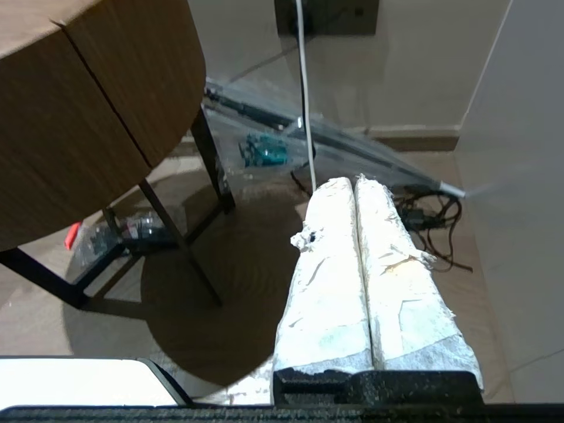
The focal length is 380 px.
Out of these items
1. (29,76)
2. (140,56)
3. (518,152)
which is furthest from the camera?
(518,152)

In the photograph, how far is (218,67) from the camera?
75.5cm

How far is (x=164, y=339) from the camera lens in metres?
0.745

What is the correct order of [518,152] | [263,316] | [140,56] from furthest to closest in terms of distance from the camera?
1. [263,316]
2. [518,152]
3. [140,56]

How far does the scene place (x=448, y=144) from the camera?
0.871 metres

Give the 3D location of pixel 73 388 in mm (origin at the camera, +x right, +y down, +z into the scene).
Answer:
(-242, 207, 465)

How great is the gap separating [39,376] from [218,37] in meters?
0.582

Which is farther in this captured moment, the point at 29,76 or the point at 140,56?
the point at 140,56

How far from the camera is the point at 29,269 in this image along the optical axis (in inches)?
25.79

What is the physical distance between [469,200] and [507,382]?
36.2 cm

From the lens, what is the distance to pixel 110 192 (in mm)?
362

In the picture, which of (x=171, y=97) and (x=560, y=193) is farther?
(x=560, y=193)

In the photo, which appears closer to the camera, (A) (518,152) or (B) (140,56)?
(B) (140,56)

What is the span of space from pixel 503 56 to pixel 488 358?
1.755ft

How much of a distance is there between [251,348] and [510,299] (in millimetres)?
470

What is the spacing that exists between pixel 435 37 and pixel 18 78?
630 mm

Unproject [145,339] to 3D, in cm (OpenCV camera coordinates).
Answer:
(-25.8, 24.5, 75.0)

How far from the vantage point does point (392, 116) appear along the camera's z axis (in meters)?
0.831

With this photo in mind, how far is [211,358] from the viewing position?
2.348 ft

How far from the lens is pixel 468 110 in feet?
2.572

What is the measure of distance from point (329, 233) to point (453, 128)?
0.865 metres

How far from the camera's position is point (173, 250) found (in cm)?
83.9

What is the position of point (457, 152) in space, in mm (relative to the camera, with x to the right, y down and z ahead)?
(415, -139, 857)
